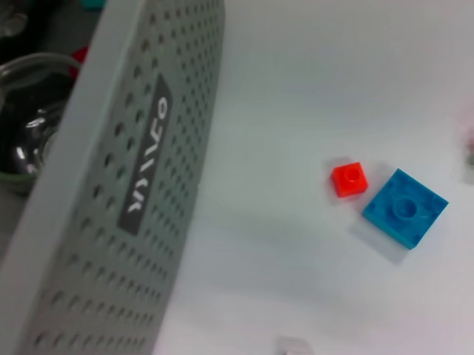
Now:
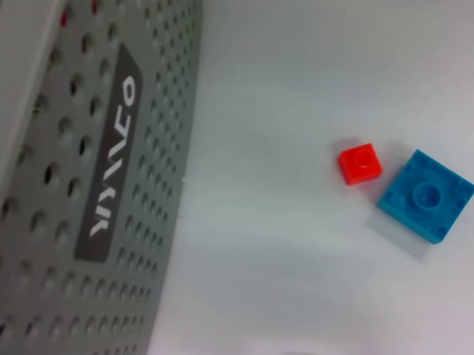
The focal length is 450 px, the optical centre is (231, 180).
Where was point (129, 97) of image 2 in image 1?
[162, 112]
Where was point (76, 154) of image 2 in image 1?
[125, 149]
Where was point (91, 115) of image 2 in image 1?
[136, 122]
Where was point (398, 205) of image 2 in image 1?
[380, 216]
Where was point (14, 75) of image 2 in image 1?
[98, 91]
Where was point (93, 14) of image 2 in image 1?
[142, 52]
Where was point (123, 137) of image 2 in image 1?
[156, 142]
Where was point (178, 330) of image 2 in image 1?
[187, 312]
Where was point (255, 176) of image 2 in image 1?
[260, 186]
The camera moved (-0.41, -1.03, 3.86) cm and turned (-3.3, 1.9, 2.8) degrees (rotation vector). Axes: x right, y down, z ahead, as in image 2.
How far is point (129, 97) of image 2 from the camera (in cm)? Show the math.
Same point in image 1: (162, 112)
Lens distortion: small
With the camera's turn undone = (162, 112) rotated by (3.3, -1.9, -2.8) degrees = (142, 89)
Disparity in x = 142 - 129 = 13 px
Pixels from centre = 142 - 231 = -89 px
Depth = (focal length * move right - pixels from centre * move ahead) / disparity = (450 * (-0.41) - (-89) * 3.86) / 13 = (-184.5 - (-343.54)) / 13 = 159.04 / 13 = 12.2 cm
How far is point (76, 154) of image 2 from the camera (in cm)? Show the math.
Same point in image 1: (125, 149)
Lens distortion: small
With the camera's turn undone = (125, 149) rotated by (3.3, -1.9, -2.8) degrees = (106, 128)
Disparity in x = 106 - 76 = 30 px
Pixels from centre = 106 - 231 = -125 px
Depth = (focal length * move right - pixels from centre * move ahead) / disparity = (450 * (-0.41) - (-125) * 3.86) / 30 = (-184.5 - (-482.5)) / 30 = 298 / 30 = 9.9 cm
